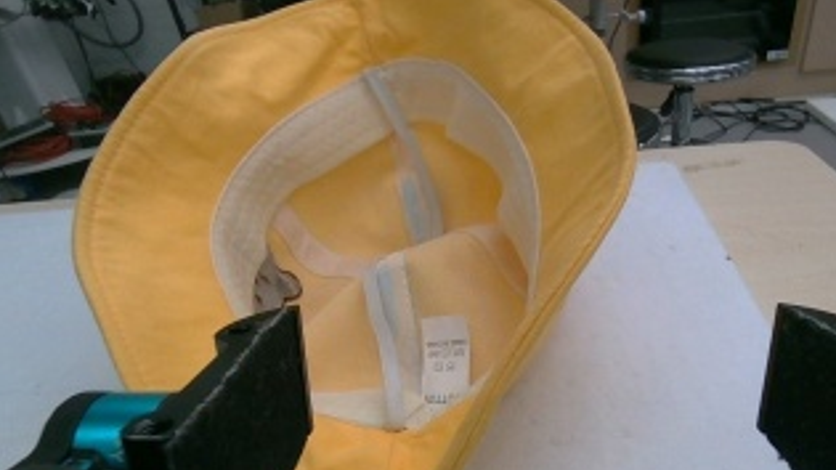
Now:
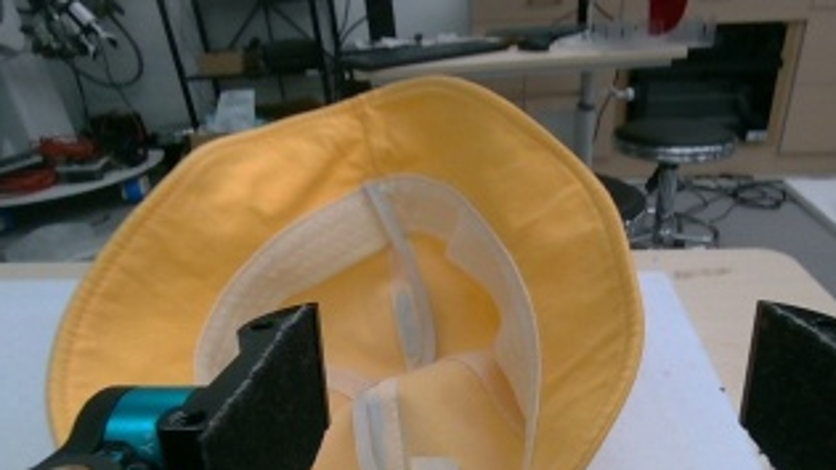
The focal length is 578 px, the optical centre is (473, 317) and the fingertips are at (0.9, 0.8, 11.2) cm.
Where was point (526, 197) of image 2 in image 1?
[521, 57]
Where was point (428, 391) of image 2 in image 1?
[436, 259]
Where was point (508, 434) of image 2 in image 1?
[514, 297]
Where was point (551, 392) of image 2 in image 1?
[550, 235]
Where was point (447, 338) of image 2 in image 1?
[454, 221]
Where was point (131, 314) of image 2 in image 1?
[146, 190]
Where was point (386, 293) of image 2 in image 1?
[392, 183]
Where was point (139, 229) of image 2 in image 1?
[145, 107]
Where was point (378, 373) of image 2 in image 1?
[386, 250]
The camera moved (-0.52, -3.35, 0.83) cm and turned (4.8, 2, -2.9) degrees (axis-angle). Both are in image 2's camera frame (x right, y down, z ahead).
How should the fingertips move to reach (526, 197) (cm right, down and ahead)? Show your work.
Match in image 1: (521, 57)
Lens distortion: small
With the camera's turn undone = (521, 57) rotated by (-4.8, -2, 2.9) degrees = (511, 116)
Shift in y = 116 − 197 = -81 px
Pixels from centre = 116 − 317 = -201 px
Depth = (focal length × move down − pixels from centre × move ahead) ÷ shift = (578 × (-3.35) − (-201) × 0.83) ÷ (-81) = (-1936.3 − (-166.83)) ÷ (-81) = -1769.47 ÷ (-81) = 21.8 cm
Right of the camera = (x − centre x) × depth ÷ focal length = (526 − 473) × 21.8 ÷ 578 = 2.0 cm
Down from the camera = (y − centre y) × depth ÷ focal length = (197 − 317) × 21.8 ÷ 578 = -4.5 cm
Offset = (right, down, depth) − fingertips = (2.0, -4.5, 21.8) − (0.9, 0.8, 11.2) = (1.1, -5.3, 10.6) cm
Between the fingers? no
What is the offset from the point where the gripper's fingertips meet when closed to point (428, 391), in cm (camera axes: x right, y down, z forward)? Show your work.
Match in image 1: (436, 259)
Lens distortion: small
With the camera's turn undone = (436, 259) rotated by (-4.8, -2, 2.9) degrees = (418, 305)
Shift in y = 305 − 391 = -86 px
Pixels from centre = 305 − 317 = -12 px
Depth = (focal length × move down − pixels from centre × move ahead) ÷ shift = (578 × (-3.35) − (-12) × 0.83) ÷ (-86) = (-1936.3 − (-9.96)) ÷ (-86) = -1926.34 ÷ (-86) = 22.4 cm
Right of the camera = (x − centre x) × depth ÷ focal length = (428 − 473) × 22.4 ÷ 578 = -1.7 cm
Down from the camera = (y − centre y) × depth ÷ focal length = (391 − 317) × 22.4 ÷ 578 = 2.9 cm
Offset = (right, down, depth) − fingertips = (-1.7, 2.9, 22.4) − (0.9, 0.8, 11.2) = (-2.6, 2.1, 11.2) cm
Between the fingers? no
